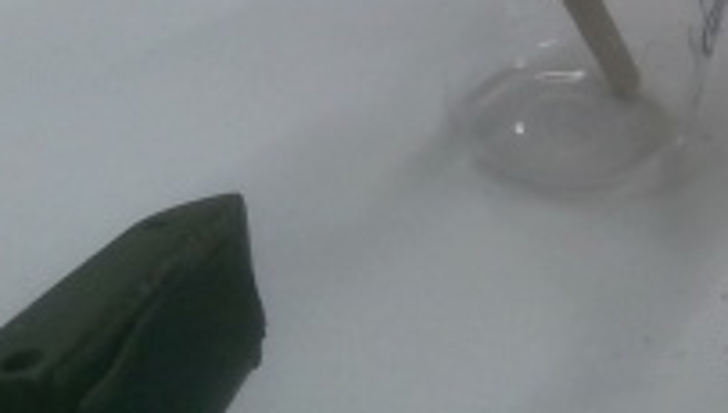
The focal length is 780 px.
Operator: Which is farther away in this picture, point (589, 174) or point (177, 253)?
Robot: point (589, 174)
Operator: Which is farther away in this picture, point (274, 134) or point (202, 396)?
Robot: point (274, 134)
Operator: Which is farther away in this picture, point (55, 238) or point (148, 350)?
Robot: point (55, 238)
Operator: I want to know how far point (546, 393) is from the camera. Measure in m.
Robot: 0.165
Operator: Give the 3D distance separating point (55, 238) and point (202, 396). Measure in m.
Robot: 0.140
